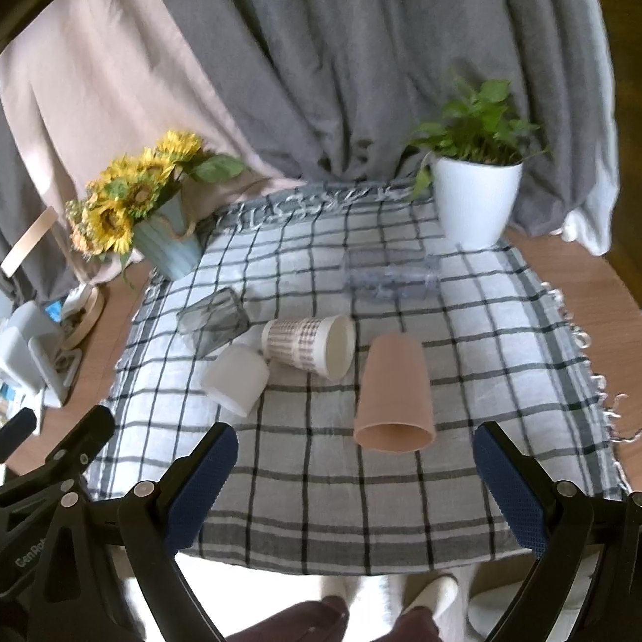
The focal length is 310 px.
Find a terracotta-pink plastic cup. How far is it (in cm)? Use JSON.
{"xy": [395, 390], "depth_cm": 26.0}
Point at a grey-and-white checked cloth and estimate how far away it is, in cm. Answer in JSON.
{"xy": [400, 499], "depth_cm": 26.0}
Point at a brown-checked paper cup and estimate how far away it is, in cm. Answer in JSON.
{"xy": [308, 343], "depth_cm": 30.9}
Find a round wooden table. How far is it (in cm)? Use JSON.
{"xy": [612, 346], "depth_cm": 31.2}
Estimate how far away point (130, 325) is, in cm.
47.8
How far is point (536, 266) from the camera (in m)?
0.42
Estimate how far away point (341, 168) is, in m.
0.52
